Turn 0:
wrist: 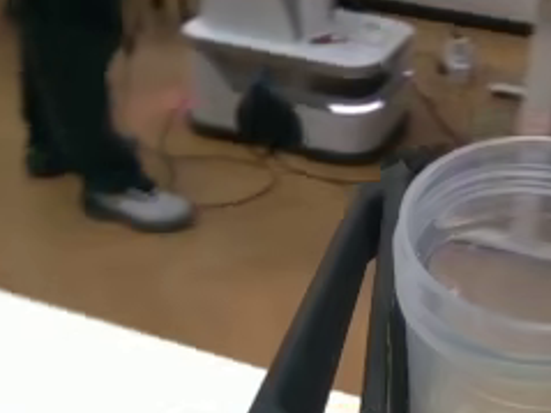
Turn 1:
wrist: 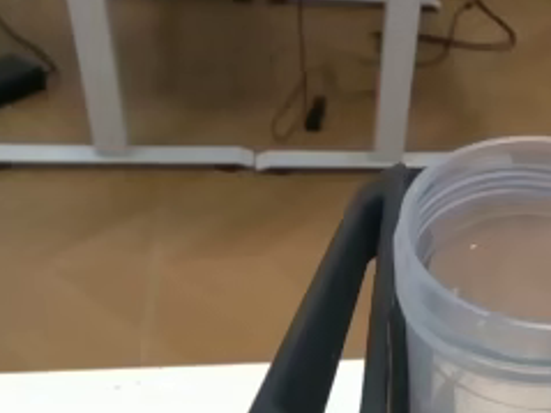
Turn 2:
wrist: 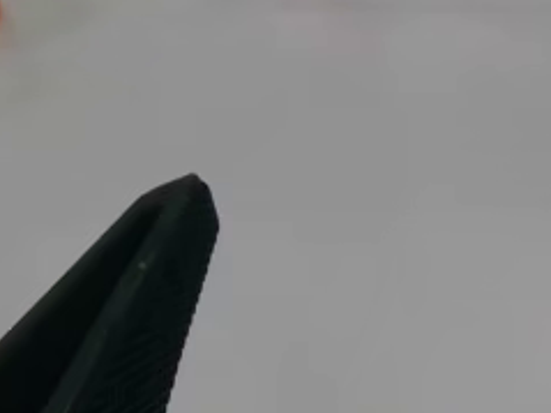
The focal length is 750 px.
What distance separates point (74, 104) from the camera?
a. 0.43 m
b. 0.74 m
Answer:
a
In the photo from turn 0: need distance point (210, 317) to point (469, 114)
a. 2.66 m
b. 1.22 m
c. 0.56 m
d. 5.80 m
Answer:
b
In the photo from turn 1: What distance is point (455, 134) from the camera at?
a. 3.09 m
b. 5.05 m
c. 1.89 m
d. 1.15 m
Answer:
c
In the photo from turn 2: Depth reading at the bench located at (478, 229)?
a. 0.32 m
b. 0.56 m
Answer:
a
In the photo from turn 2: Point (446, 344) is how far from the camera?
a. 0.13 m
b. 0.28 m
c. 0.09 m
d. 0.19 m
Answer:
b
